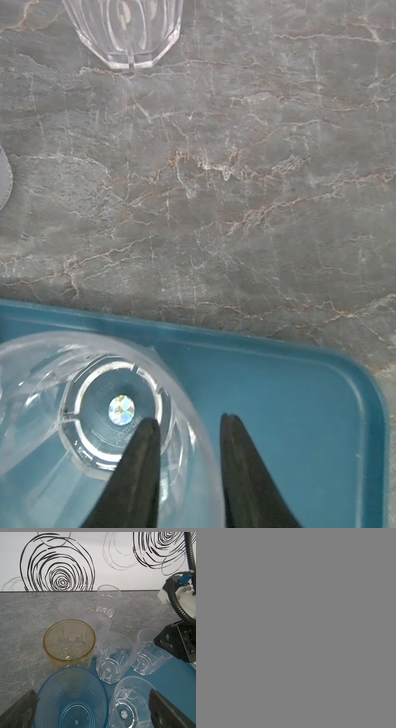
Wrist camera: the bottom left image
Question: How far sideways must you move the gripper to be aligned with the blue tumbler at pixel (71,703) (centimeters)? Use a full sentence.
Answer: The lateral move that lines the hand up with the blue tumbler at pixel (71,703) is 4.4 centimeters left.

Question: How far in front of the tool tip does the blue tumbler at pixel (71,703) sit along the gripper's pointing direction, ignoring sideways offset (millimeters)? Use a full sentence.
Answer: Ignoring sideways offset, the blue tumbler at pixel (71,703) is ahead of the fingertips along the gripper's pointing direction by 98 millimeters.

